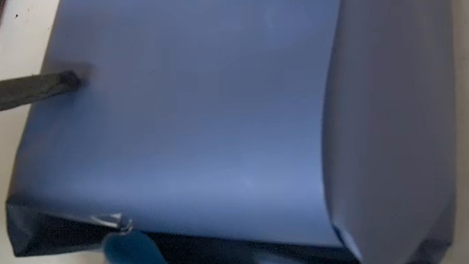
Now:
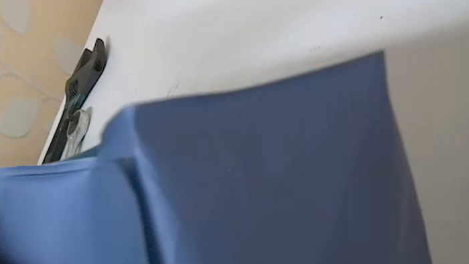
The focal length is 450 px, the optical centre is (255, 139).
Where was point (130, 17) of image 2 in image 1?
out of view
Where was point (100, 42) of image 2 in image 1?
out of view
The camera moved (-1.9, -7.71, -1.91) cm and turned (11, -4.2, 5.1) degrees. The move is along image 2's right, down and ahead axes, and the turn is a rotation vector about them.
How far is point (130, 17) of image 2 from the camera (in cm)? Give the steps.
Match in image 1: out of view, so can't triangulate
Estimated depth ≈ 59.2 cm
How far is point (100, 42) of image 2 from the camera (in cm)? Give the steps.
Match in image 1: out of view, so can't triangulate
Estimated depth ≈ 60.3 cm
